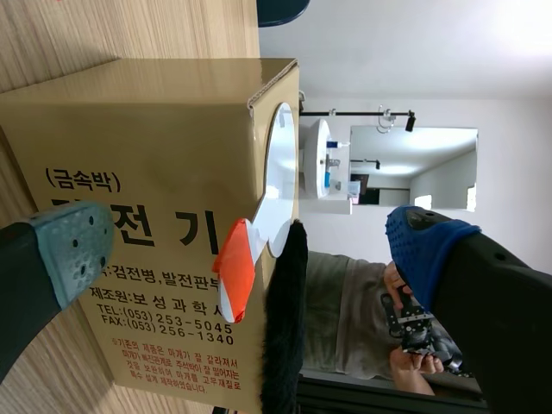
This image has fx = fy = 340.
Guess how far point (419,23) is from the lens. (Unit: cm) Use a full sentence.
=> Point (419,23) sits 154.0 cm from the camera.
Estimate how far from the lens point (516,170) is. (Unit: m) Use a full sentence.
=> The depth of point (516,170) is 2.265 m.
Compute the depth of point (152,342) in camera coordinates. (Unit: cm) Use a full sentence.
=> Relative to the camera, point (152,342) sits at a depth of 17.5 cm.
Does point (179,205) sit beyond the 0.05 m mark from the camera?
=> yes
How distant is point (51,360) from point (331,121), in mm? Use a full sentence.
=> The vector from point (331,121) to point (51,360) has a length of 2491 mm.
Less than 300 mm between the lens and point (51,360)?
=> yes
